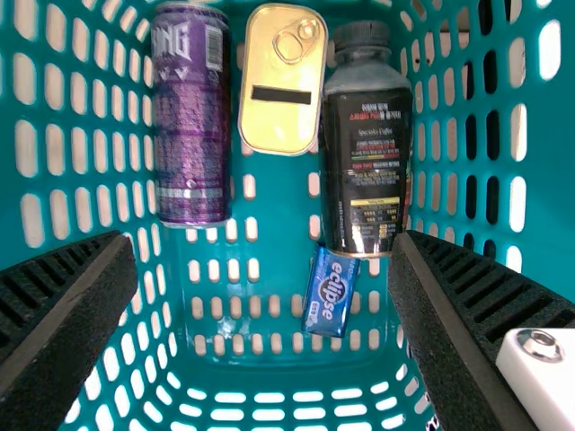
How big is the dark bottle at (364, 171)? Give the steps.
Real size ≈ 16.5 cm
Opposite edges: (362, 258), (370, 22)
Size in the image = √((370 - 362)² + (258 - 22)²) = 236 px
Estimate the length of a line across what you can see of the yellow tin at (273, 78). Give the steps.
Real size ≈ 5.7 cm
Opposite edges: (242, 76), (322, 83)
Size in the image = √((322 - 242)² + (83 - 76)²) = 80 px
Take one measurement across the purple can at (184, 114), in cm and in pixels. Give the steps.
Real size ≈ 5.4 cm
Opposite edges: (154, 114), (229, 114)
Size in the image = 229 - 154 = 75 px
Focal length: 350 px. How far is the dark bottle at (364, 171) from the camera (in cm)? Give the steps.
Depth = focal length · real size / size in the image = 350 · 16.5 / 236 = 24.5 cm
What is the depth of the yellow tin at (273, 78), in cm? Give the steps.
Depth = focal length · real size / size in the image = 350 · 5.7 / 80 = 24.9 cm
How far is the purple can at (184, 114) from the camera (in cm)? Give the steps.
Depth = focal length · real size / size in the image = 350 · 5.4 / 75 = 25.2 cm
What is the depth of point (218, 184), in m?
0.26
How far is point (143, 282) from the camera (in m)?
0.26
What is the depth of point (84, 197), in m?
0.20
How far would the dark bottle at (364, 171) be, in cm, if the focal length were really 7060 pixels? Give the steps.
Depth = focal length · real size / size in the image = 7060 · 16.5 / 236 = 493.6 cm
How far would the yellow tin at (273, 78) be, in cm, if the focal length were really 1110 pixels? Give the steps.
Depth = focal length · real size / size in the image = 1110 · 5.7 / 80 = 79.1 cm
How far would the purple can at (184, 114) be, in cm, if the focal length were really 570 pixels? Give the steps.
Depth = focal length · real size / size in the image = 570 · 5.4 / 75 = 41.0 cm
